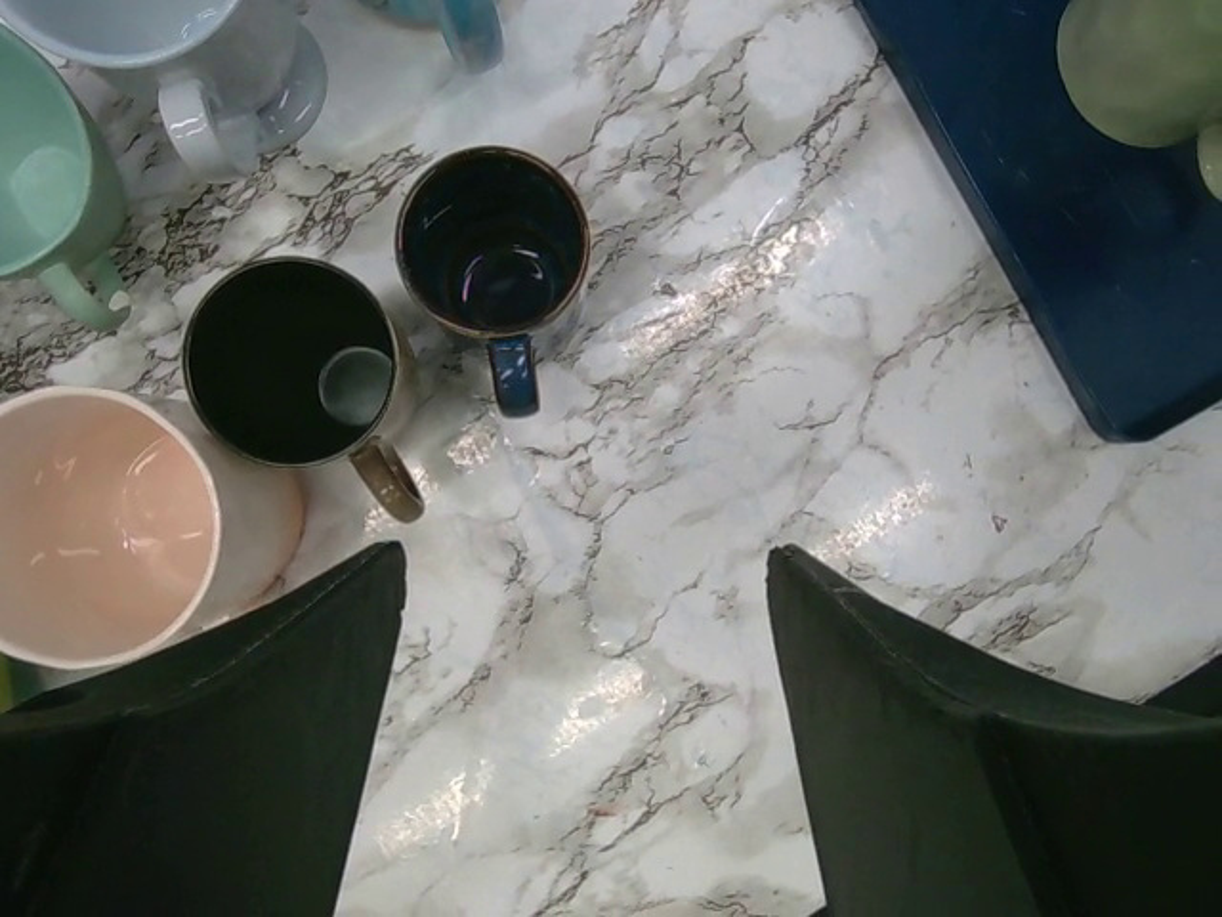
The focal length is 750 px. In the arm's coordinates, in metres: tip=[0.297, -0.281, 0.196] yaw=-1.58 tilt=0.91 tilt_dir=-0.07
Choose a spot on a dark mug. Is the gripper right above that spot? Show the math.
Dark mug: pixel (298, 367)
Where the gripper would land: (570, 526)
Offset right in the picture: about -0.107 m
Offset up in the picture: about 0.063 m
Picture right, in the arm's axes = (cos(yaw), sin(yaw)) = (cos(-1.58), sin(-1.58)) = (-0.009, -1.000)
Picture up, in the arm's axes = (-sin(yaw), cos(yaw)) = (1.000, -0.009)
Move = offset right * picture right + offset up * picture up = -0.107 * (-0.009, -1.000) + 0.063 * (1.000, -0.009) = (0.064, 0.106) m
Target = tip + move = (0.297, -0.281) + (0.064, 0.106) = (0.361, -0.175) m
Length of the move = sqrt(0.064^2 + 0.106^2) = 0.124 m
Lined up (within 0.02 m)? 0.124 >= 0.02, so no
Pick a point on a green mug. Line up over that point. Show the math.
Green mug: pixel (62, 190)
Where the gripper would land: (570, 526)
Offset right in the picture: about -0.210 m
Offset up in the picture: about 0.139 m
Picture right, in the arm's axes = (cos(yaw), sin(yaw)) = (cos(-1.58), sin(-1.58)) = (-0.009, -1.000)
Picture up, in the arm's axes = (-sin(yaw), cos(yaw)) = (1.000, -0.009)
Move = offset right * picture right + offset up * picture up = -0.210 * (-0.009, -1.000) + 0.139 * (1.000, -0.009) = (0.141, 0.209) m
Target = tip + move = (0.297, -0.281) + (0.141, 0.209) = (0.438, -0.072) m
Length of the move = sqrt(0.141^2 + 0.209^2) = 0.252 m
Lined up already (within 0.02 m)? 0.252 >= 0.02, so no
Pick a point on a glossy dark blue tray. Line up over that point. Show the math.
Glossy dark blue tray: pixel (1100, 228)
Where the gripper would land: (570, 526)
Offset right in the picture: about 0.242 m
Offset up in the picture: about 0.134 m
Picture right, in the arm's axes = (cos(yaw), sin(yaw)) = (cos(-1.58), sin(-1.58)) = (-0.009, -1.000)
Picture up, in the arm's axes = (-sin(yaw), cos(yaw)) = (1.000, -0.009)
Move = offset right * picture right + offset up * picture up = 0.242 * (-0.009, -1.000) + 0.134 * (1.000, -0.009) = (0.132, -0.243) m
Target = tip + move = (0.297, -0.281) + (0.132, -0.243) = (0.429, -0.524) m
Length of the move = sqrt(0.132^2 + (-0.243)^2) = 0.277 m
Lined up already (within 0.02 m)? 0.277 >= 0.02, so no
